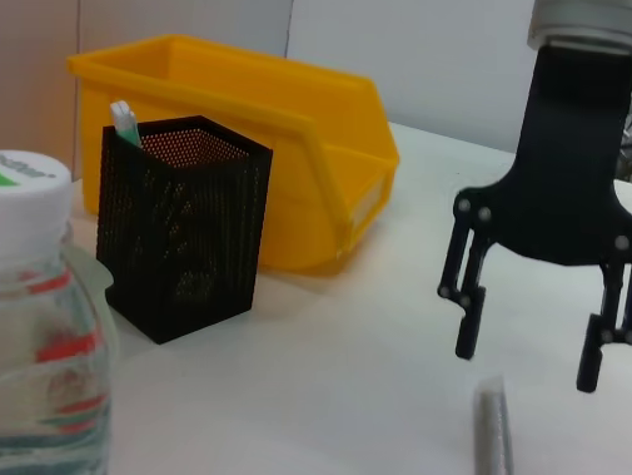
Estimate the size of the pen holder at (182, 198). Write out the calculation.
True size ≈ 13.6 cm
Edge pixels: (177, 337), (188, 118)
Apparent size = √((188 - 177)² + (337 - 118)²) = 219 px
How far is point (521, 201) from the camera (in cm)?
32.5
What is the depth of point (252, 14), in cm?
85.9
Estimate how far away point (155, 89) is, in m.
0.51
